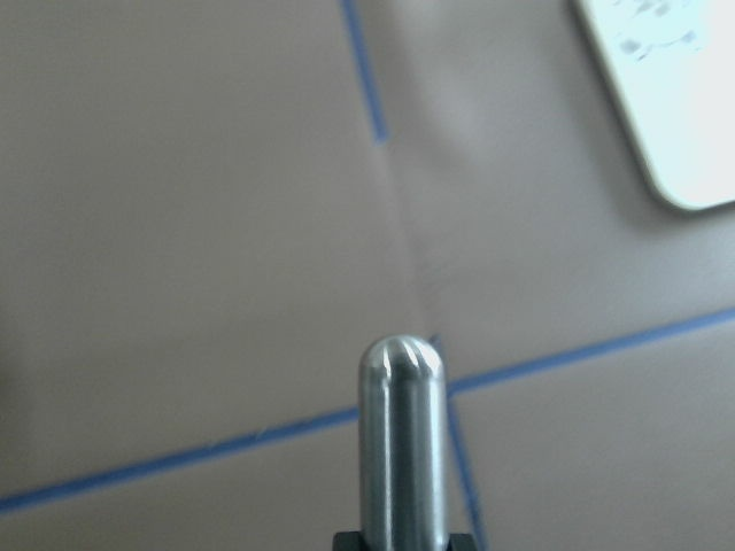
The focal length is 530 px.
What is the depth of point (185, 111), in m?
0.395
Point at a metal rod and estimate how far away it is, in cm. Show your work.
Position in the image: (402, 370)
Edge pixels: (359, 443), (443, 442)
Size in the image = √((443 - 359)² + (443 - 442)²) = 84 px
True size ≈ 2.0 cm
Depth = focal length · true size / size in the image = 530 · 2.0 / 84 = 12.6 cm
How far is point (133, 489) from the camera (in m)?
0.328
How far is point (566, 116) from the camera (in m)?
0.442
